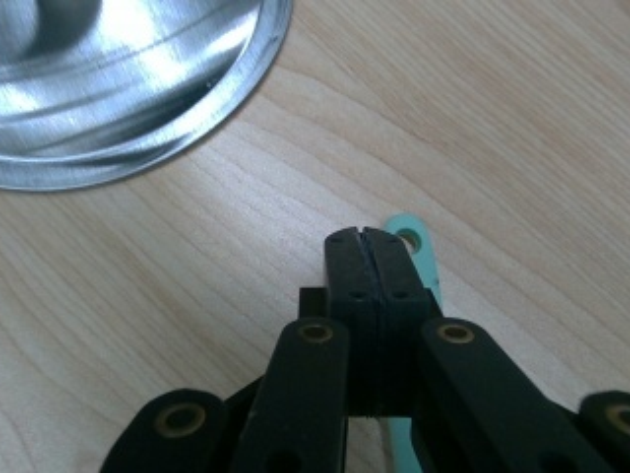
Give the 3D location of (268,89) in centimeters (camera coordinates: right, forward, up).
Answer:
(-1.5, 13.7, 4.7)

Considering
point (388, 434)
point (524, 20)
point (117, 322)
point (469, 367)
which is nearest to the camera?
point (469, 367)

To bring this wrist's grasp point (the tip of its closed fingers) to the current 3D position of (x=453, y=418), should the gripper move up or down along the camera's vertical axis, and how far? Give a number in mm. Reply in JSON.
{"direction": "down", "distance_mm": 18}

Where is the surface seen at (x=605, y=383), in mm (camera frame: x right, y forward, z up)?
(81, 117, -41)

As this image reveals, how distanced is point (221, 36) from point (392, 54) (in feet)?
0.185

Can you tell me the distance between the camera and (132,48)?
0.138 m

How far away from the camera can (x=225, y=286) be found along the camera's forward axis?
0.399ft

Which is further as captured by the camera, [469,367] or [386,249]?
[386,249]

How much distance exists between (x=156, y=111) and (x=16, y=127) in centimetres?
4.2

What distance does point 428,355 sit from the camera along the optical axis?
0.222 ft

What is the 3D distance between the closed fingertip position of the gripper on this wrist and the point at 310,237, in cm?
1.9

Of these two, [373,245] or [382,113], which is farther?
[382,113]

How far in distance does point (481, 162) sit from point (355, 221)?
1.75 inches

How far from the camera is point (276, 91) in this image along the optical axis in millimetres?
137

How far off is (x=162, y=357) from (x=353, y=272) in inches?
2.50

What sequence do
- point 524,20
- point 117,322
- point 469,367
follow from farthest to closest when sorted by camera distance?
point 524,20 → point 117,322 → point 469,367

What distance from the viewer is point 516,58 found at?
0.466ft

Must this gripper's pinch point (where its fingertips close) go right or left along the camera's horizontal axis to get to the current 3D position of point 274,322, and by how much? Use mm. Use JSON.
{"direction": "left", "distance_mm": 22}

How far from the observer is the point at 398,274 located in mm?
84

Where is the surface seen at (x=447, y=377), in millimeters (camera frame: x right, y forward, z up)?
(19, 61, -20)

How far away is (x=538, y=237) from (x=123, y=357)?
0.124 m

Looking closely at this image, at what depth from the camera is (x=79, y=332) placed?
0.386 ft

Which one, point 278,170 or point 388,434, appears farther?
point 278,170

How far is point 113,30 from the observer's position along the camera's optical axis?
0.139 meters

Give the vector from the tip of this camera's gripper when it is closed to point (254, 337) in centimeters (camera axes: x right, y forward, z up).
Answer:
(-2.8, 0.6, -2.1)

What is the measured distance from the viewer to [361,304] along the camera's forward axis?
76mm

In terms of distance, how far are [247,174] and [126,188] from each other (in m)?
0.036
